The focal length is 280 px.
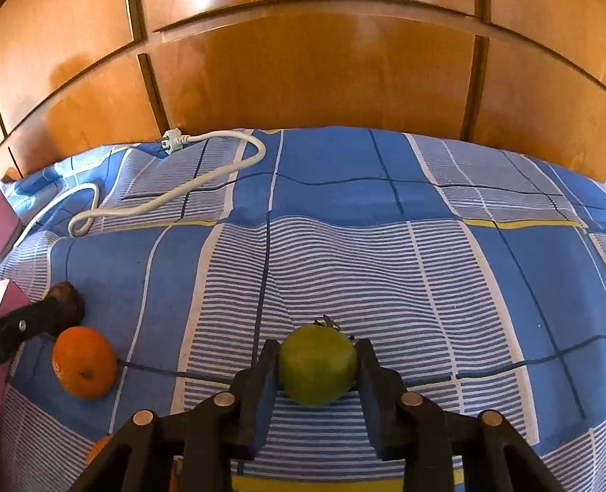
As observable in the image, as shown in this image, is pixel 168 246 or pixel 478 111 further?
pixel 478 111

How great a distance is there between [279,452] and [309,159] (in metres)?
0.218

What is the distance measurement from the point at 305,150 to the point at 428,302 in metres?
0.175

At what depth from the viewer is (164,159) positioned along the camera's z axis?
27.8 centimetres

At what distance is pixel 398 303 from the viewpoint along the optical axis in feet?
0.438

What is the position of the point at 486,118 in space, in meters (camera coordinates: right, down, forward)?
(0.231, -0.172, 0.268)

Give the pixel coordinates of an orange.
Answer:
[84,361]

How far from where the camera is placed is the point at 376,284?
143 millimetres

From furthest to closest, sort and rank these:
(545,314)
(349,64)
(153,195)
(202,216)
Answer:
(349,64)
(153,195)
(202,216)
(545,314)

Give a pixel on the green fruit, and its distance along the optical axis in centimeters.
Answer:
(317, 365), 9.4 centimeters

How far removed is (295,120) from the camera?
301mm

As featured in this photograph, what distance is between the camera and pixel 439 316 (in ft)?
0.412

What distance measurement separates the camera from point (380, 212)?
0.184m

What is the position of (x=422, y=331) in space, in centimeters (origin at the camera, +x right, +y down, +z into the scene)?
(5.8, 4.1, 12.1)

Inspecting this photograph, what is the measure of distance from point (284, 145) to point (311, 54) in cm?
11.5

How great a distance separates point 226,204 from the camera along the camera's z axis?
20.3 centimetres

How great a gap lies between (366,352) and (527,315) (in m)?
0.106

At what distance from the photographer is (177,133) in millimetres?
297

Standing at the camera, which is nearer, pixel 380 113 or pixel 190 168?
pixel 190 168
